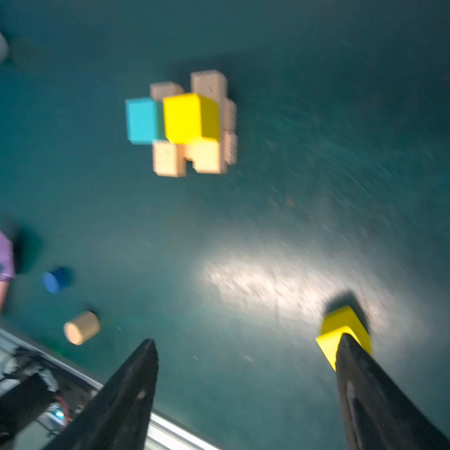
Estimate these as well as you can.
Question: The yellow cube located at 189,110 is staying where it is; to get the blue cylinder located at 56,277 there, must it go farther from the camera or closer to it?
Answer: Closer.

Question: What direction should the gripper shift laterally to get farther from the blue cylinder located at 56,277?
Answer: Right.

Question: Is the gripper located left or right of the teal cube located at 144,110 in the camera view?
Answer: Right.

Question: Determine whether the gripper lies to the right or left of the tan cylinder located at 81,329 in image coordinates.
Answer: Right.

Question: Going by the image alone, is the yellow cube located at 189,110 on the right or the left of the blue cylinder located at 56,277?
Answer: Right.

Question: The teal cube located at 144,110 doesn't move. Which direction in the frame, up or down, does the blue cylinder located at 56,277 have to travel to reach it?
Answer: Up.

